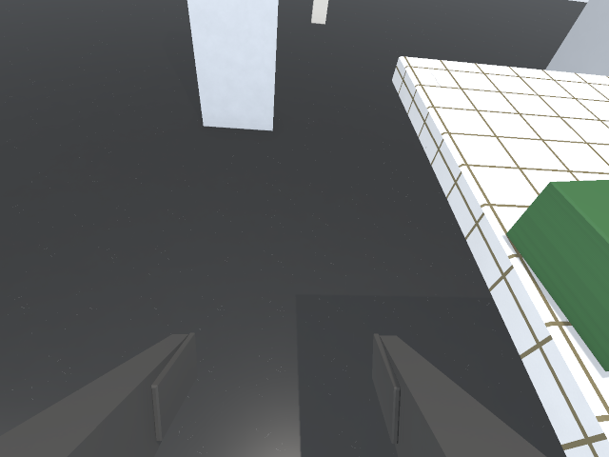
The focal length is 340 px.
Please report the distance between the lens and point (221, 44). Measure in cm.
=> 124.9 centimeters
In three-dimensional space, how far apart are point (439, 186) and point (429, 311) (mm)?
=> 608 millimeters
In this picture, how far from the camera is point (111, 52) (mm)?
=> 1872 millimeters
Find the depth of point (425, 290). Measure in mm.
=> 1046 millimeters
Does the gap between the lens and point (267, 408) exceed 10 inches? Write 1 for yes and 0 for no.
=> 1
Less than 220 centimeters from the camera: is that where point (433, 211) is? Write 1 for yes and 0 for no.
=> 1
